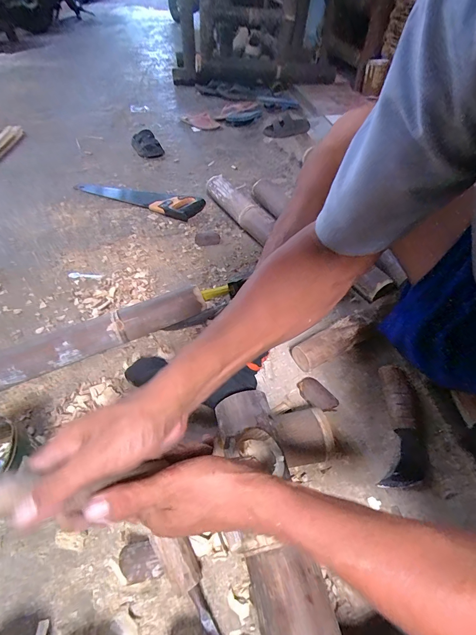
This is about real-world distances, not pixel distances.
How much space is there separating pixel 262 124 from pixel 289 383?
1.220 metres

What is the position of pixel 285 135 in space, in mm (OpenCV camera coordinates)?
(199, -764, 1304)

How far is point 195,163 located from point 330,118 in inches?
26.93

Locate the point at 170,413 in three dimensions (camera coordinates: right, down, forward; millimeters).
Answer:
(-57, 80, 259)

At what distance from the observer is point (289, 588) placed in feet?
1.053

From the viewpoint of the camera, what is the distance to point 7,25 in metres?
1.452

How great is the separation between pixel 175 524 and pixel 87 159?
3.940 feet

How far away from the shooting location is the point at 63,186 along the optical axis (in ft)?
3.438

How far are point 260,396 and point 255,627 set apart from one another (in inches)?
10.55

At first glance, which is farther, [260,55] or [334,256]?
[260,55]

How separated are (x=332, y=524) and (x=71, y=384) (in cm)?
51.6

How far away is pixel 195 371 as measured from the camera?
276 mm

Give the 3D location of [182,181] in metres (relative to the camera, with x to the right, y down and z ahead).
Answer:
(-0.186, -0.458, 1.047)

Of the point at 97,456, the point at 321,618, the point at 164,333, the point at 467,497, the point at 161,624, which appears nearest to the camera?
the point at 97,456

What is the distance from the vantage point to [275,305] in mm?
306

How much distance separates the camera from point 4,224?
870 millimetres

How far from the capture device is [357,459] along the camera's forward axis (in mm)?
503

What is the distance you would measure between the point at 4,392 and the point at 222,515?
51.6 cm

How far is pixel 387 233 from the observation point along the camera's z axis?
0.272 m

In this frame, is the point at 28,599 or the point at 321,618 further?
the point at 28,599

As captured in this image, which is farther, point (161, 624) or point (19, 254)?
point (19, 254)

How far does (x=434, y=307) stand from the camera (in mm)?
408

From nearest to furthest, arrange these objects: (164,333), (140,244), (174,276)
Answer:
(164,333), (174,276), (140,244)
